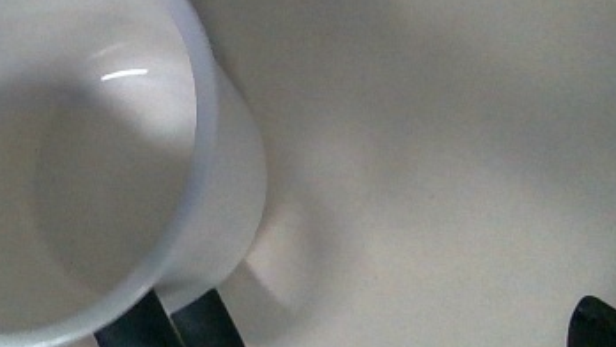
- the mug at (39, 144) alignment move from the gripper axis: left 69 millimetres and down 46 millimetres
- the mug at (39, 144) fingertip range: 156 millimetres
